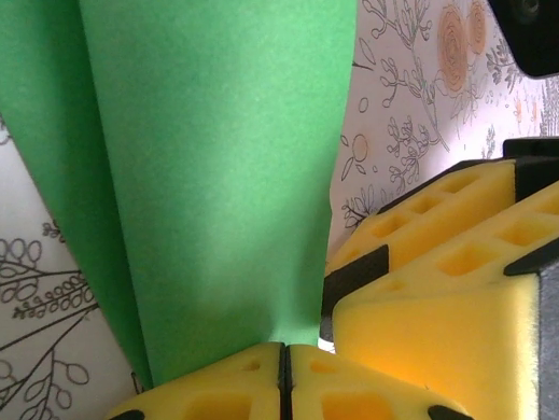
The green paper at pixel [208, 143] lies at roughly 2.6 inches from the camera.
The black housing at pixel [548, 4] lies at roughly 4.4 inches from the camera.
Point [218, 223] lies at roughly 2.8 inches from the camera.
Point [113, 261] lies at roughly 2.8 inches from the camera.
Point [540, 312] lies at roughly 2.7 inches from the camera.
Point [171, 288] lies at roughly 2.8 inches from the camera.
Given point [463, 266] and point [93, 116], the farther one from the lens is point [463, 266].
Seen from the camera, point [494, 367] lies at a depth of 2.9 inches.
